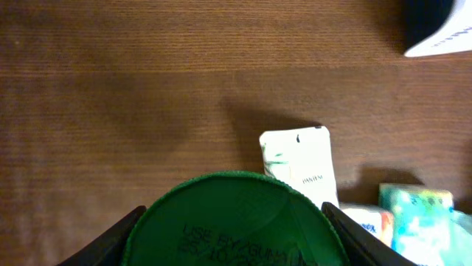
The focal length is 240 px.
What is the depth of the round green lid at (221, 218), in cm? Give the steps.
True span ≈ 5.4 cm
Edge pixels: (140, 218), (326, 218)
Apparent span = 326 − 140 = 186 px
Distance = focal length × true span ÷ apparent span = 240 × 5.4 ÷ 186 = 7.0 cm
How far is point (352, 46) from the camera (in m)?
0.216
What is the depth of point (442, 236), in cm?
20.0
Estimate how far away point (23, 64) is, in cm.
20.2
